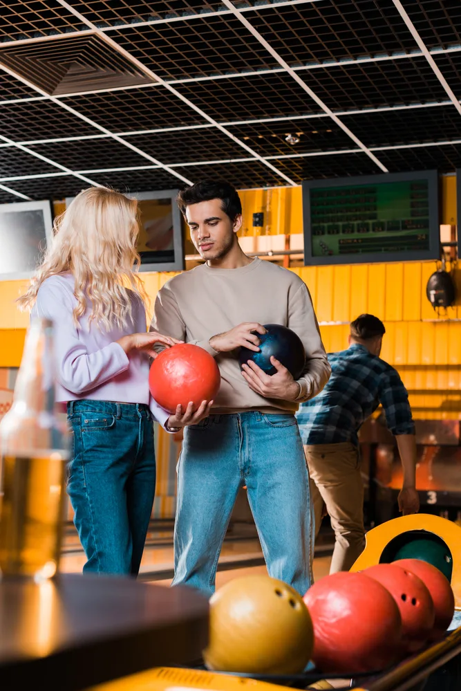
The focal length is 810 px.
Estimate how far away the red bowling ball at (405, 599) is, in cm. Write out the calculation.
Edge pixels: (379, 564), (423, 646)
Real span ≈ 19.0 cm
Apparent span = √((423 − 379)² + (646 − 564)²) = 93 px
Depth = focal length × real span ÷ apparent span = 810 × 19.0 ÷ 93 = 165.5 cm
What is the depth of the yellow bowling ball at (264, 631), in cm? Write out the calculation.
Edge pixels: (209, 624), (312, 625)
Real span ≈ 17.1 cm
Apparent span = √((312 − 209)² + (625 − 624)²) = 103 px
Depth = focal length × real span ÷ apparent span = 810 × 17.1 ÷ 103 = 134.5 cm
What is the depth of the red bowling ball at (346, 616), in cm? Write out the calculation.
Edge pixels: (351, 572), (351, 673)
Real span ≈ 18.2 cm
Apparent span = 673 − 572 = 101 px
Depth = focal length × real span ÷ apparent span = 810 × 18.2 ÷ 101 = 146.0 cm
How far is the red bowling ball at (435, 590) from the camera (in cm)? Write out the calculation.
Edge pixels: (401, 559), (442, 635)
Real span ≈ 19.3 cm
Apparent span = √((442 − 401)² + (635 − 559)²) = 86 px
Depth = focal length × real span ÷ apparent span = 810 × 19.3 ÷ 86 = 181.8 cm
